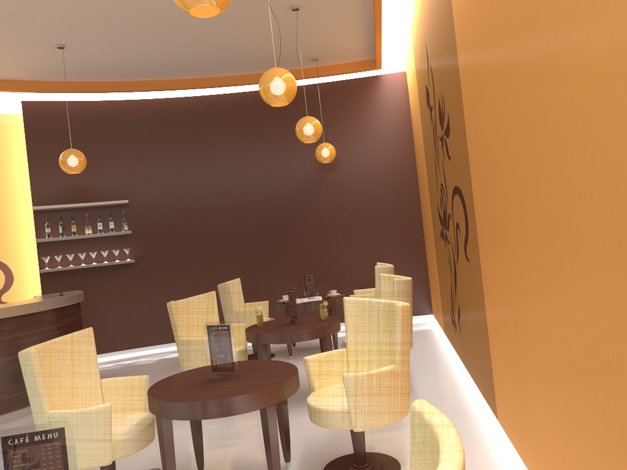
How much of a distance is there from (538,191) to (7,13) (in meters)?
5.52

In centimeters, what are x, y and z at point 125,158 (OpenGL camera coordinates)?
(-280, 114, -809)

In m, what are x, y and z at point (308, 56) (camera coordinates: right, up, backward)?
(-0.07, 2.52, -7.67)

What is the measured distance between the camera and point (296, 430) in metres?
4.13

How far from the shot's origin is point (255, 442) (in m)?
3.98

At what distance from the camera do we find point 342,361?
143 inches

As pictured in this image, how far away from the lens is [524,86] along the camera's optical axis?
2.17 m

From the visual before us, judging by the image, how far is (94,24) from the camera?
5.89 metres

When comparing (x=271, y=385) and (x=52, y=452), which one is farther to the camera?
(x=271, y=385)

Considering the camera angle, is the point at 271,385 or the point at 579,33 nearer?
the point at 579,33

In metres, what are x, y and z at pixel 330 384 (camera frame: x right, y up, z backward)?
(0.11, -0.99, -3.59)

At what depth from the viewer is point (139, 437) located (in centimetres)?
308

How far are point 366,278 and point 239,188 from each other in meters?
2.39

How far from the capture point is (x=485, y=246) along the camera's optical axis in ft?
11.0

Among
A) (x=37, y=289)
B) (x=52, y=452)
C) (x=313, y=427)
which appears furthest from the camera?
(x=37, y=289)

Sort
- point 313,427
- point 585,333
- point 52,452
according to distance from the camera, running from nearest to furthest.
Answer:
point 52,452 < point 585,333 < point 313,427

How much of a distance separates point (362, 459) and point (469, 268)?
1.64 metres

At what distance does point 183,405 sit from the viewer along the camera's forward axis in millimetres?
2774

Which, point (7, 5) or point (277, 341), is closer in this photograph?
point (277, 341)

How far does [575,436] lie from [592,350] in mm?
463

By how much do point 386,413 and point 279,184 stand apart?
18.7 feet

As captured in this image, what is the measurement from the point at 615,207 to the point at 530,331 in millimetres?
1180

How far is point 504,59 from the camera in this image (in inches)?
95.5
